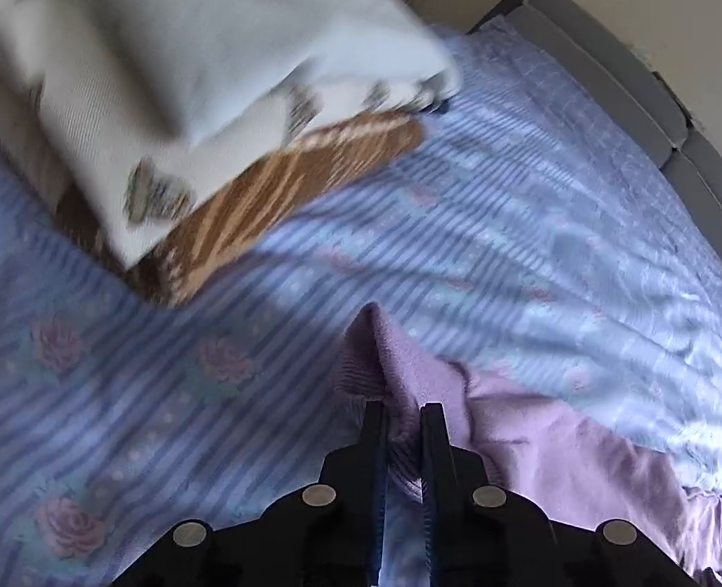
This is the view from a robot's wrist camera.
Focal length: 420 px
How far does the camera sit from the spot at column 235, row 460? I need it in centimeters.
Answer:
12.5 cm
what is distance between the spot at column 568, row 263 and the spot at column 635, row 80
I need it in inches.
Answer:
63.8 in
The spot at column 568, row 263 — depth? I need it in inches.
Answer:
13.0 in
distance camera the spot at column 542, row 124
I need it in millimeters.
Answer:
638 mm
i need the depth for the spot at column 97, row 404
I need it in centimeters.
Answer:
11.7 cm
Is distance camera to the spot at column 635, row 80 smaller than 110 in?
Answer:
yes
